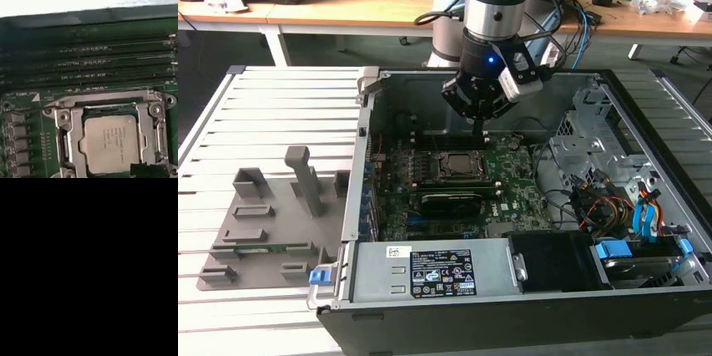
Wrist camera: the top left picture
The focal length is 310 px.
Q1. Estimate how far from the lens the cpu at (110, 138) is.
A. 23.6 centimetres
B. 13.3 centimetres
C. 41.8 centimetres
D. 74.0 centimetres
A1. A

Q2. I'm wondering whether the cpu at (110, 138) is less wide than 2.4 centimetres.
A. No
B. Yes
A2. A

